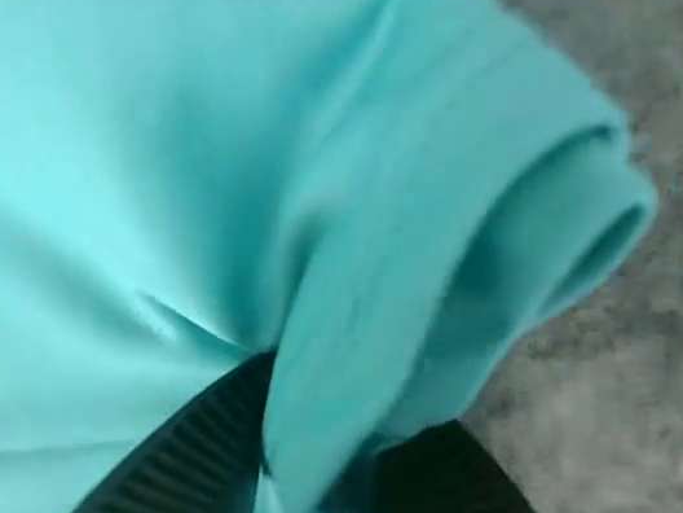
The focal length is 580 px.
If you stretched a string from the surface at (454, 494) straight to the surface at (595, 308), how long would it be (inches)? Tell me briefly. Between the surface at (454, 494) and the surface at (595, 308), the distance is 1.8 inches.
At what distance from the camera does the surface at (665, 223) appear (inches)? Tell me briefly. From where the picture was taken, the surface at (665, 223) is about 4.0 inches away.
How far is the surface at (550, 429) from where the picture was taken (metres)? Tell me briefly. In camera coordinates, the surface at (550, 429) has a depth of 0.126 metres.
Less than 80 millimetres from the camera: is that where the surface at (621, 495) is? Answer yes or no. No.
